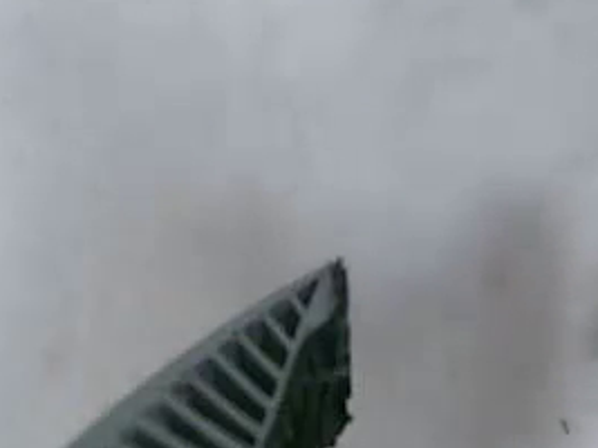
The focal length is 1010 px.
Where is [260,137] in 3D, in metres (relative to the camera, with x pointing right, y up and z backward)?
(-0.006, 0.014, -0.161)

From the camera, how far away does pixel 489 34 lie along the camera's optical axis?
0.147m

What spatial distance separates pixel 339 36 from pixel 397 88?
0.044 ft

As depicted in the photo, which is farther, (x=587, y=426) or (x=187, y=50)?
(x=187, y=50)

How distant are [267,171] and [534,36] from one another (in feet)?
0.152

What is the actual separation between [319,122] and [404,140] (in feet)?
0.047

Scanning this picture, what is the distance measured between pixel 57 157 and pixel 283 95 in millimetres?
42

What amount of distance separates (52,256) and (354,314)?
0.055 m

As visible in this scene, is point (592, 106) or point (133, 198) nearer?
point (592, 106)

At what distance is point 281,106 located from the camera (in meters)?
0.160

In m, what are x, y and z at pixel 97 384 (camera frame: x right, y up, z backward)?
(-0.031, -0.025, -0.167)

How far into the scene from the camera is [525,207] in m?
0.142

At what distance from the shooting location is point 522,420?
0.138 meters

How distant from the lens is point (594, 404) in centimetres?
13.5

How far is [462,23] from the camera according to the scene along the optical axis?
149mm

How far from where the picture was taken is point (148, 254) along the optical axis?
0.166m

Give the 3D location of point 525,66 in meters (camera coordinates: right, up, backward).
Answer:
(0.033, 0.023, -0.144)

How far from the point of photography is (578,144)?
5.50 inches

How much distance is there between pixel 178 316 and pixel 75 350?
1.9 cm

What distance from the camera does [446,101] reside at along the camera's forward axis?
149mm

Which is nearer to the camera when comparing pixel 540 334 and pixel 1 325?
pixel 540 334
